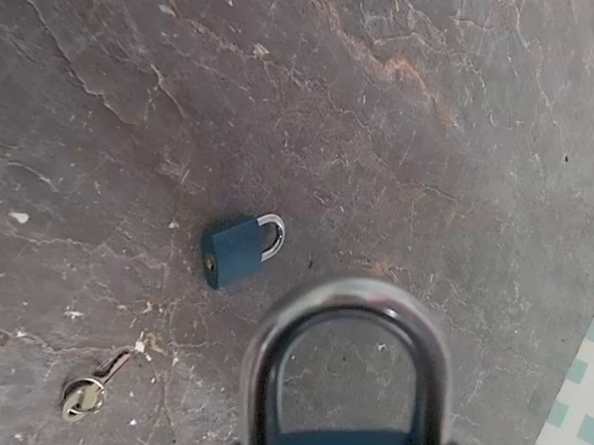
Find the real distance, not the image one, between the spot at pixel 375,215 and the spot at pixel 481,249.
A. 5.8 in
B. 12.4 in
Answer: A. 5.8 in
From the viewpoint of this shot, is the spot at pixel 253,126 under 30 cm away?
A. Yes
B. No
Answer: A. Yes
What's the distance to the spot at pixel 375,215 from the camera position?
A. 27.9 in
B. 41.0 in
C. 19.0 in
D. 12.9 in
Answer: D. 12.9 in
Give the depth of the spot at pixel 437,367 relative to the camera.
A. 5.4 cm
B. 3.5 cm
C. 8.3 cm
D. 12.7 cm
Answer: C. 8.3 cm
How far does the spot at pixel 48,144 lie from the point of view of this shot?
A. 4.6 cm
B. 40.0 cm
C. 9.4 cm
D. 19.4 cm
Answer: D. 19.4 cm
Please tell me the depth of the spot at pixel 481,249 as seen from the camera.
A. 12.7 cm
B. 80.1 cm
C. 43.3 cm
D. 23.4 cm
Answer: C. 43.3 cm
